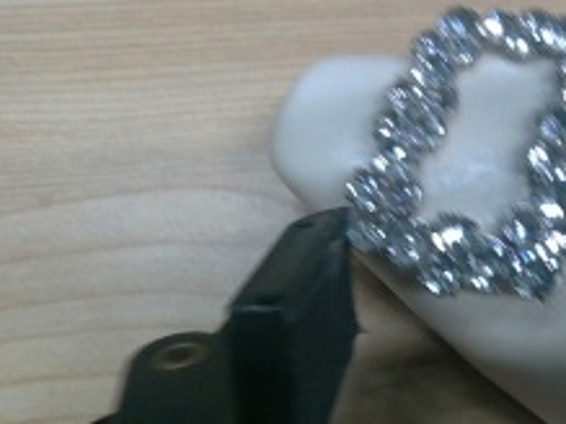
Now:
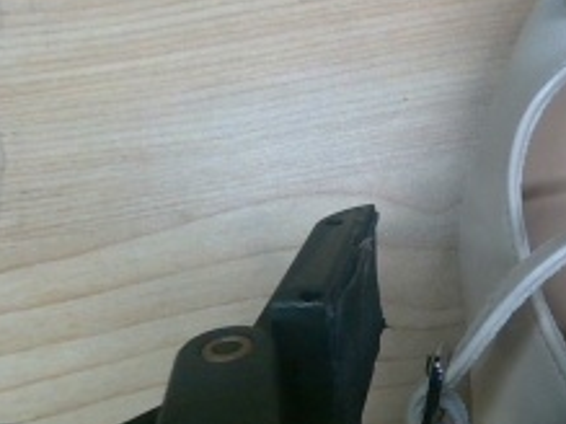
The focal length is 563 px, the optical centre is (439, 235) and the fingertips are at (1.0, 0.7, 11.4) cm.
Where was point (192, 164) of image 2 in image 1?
[65, 145]
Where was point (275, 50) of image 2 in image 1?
[177, 41]
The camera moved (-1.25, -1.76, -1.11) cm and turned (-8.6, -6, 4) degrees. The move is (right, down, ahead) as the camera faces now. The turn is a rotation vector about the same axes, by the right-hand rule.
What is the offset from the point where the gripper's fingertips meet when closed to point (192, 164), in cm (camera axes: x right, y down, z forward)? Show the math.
In image 1: (65, 145)
Lens distortion: small
Without the rotation = (65, 145) rotated by (8.6, 6, -4) degrees = (127, 88)
Disparity in y = 88 - 164 = -76 px
Pixels from centre = 88 - 235 = -147 px
Depth = (focal length * move down - pixels from centre * move ahead) / disparity = (563 * (-1.76) - (-147) * (-1.11)) / (-76) = (-990.88 - 163.17) / (-76) = -1154.05 / (-76) = 15.2 cm
Right of the camera = (x - centre x) * depth / focal length = (192 - 439) * 15.2 / 563 = -6.7 cm
Down from the camera = (y - centre y) * depth / focal length = (164 - 235) * 15.2 / 563 = -1.9 cm
From the fingertips = (right, down, depth) - fingertips = (-6.7, -1.9, 15.2) - (1.0, 0.7, 11.4) = (-7.7, -2.6, 3.8) cm
Would closing now pinch that exact spot? no
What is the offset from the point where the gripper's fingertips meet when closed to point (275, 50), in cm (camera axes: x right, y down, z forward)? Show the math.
In image 1: (177, 41)
Lens distortion: small
Without the rotation = (177, 41) rotated by (8.6, 6, -4) degrees = (216, -30)
Disparity in y = -30 - 50 = -80 px
Pixels from centre = -30 - 235 = -265 px
Depth = (focal length * move down - pixels from centre * move ahead) / disparity = (563 * (-1.76) - (-265) * (-1.11)) / (-80) = (-990.88 - 294.15) / (-80) = -1285.03 / (-80) = 16.1 cm
Right of the camera = (x - centre x) * depth / focal length = (275 - 439) * 16.1 / 563 = -4.7 cm
Down from the camera = (y - centre y) * depth / focal length = (50 - 235) * 16.1 / 563 = -5.3 cm
From the fingertips = (right, down, depth) - fingertips = (-4.7, -5.3, 16.1) - (1.0, 0.7, 11.4) = (-5.7, -6.0, 4.7) cm
Would closing now pinch that exact spot? no
